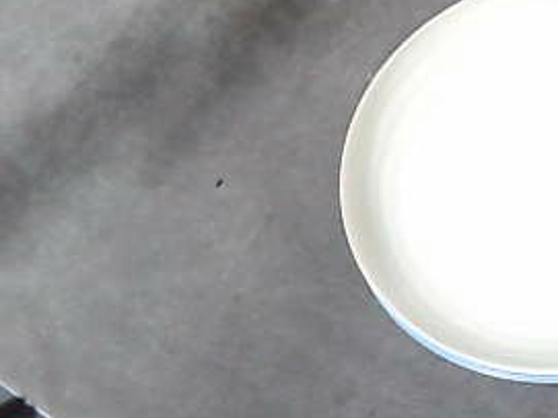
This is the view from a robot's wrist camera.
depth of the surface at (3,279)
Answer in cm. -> 55.9 centimeters
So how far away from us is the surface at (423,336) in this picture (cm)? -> 40.9 centimeters
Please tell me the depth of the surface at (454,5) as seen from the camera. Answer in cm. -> 48.8 centimeters
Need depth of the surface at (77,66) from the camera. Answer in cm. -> 61.4 centimeters
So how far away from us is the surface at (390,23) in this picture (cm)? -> 52.6 centimeters
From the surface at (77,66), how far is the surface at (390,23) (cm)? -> 21.2 centimeters
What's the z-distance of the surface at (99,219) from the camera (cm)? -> 54.9 centimeters
